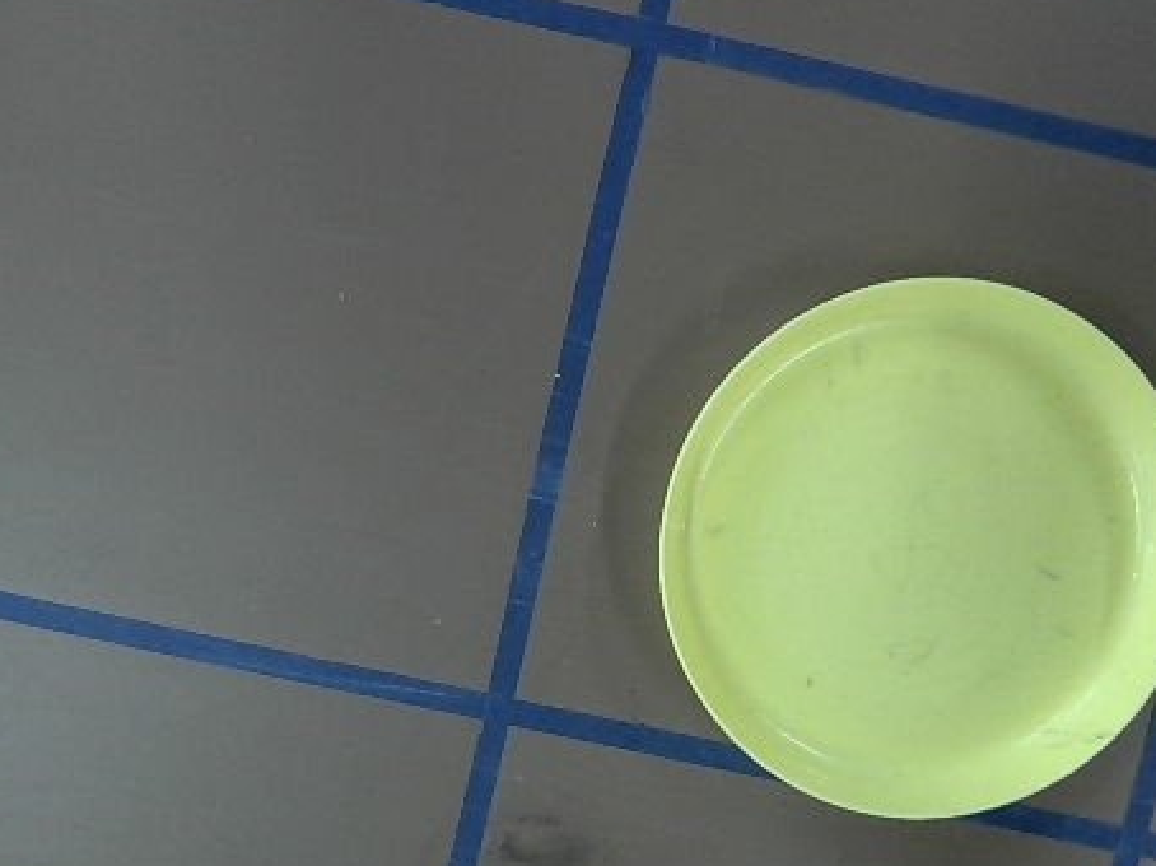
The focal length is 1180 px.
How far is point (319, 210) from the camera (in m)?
0.401
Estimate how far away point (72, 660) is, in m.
0.416
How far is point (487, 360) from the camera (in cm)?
40.7
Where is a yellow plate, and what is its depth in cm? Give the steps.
Pixel: (928, 525)
Opposite edges: (929, 278), (929, 816)
Apparent size = 816 − 278 = 538 px
Physical size ≈ 18.5 cm
Depth = focal length × physical size / apparent size = 1180 × 18.5 / 538 = 40.6 cm
